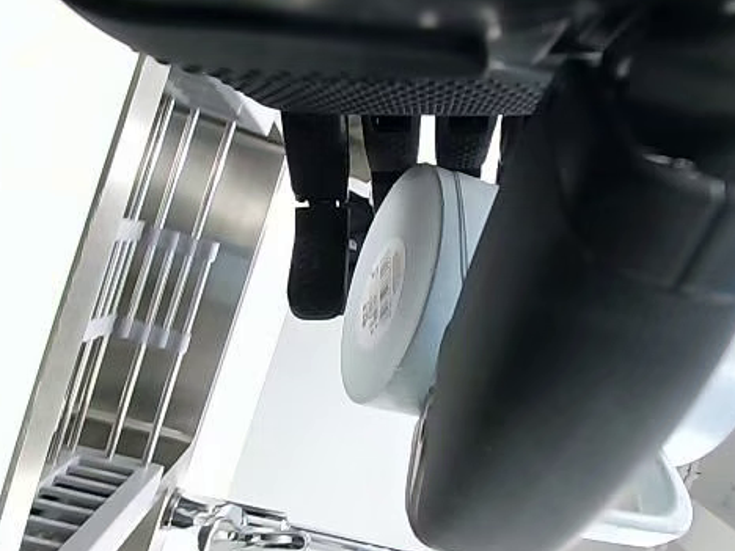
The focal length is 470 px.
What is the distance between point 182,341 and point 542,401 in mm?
439

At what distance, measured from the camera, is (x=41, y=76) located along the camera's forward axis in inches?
5.97

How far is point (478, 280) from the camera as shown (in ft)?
0.198

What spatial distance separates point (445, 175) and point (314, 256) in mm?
62

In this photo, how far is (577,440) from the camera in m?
0.059

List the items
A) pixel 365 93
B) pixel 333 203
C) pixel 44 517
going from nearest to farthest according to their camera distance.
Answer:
pixel 365 93, pixel 333 203, pixel 44 517

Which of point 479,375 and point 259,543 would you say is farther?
point 259,543

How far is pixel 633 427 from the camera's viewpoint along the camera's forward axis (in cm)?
5.6

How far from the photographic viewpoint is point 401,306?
10.2cm

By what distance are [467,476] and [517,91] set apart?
2.29 inches

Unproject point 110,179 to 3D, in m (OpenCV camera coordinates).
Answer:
(-0.107, -0.041, 0.211)

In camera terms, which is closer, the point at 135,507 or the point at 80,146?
the point at 80,146

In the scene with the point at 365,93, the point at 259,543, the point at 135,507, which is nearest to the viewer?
the point at 365,93

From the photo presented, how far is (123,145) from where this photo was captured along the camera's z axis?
0.692ft

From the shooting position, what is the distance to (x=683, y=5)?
0.041m

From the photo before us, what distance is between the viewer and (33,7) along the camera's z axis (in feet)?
0.453

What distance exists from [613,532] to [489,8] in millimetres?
106

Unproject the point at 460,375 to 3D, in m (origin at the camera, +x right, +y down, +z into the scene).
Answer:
(0.013, 0.014, 0.065)

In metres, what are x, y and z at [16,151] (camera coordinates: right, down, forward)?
(-0.105, -0.038, 0.153)

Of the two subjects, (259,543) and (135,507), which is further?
(259,543)

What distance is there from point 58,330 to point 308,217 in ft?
0.432

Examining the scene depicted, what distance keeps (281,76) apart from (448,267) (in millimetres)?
46

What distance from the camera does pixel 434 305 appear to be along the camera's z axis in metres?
0.091
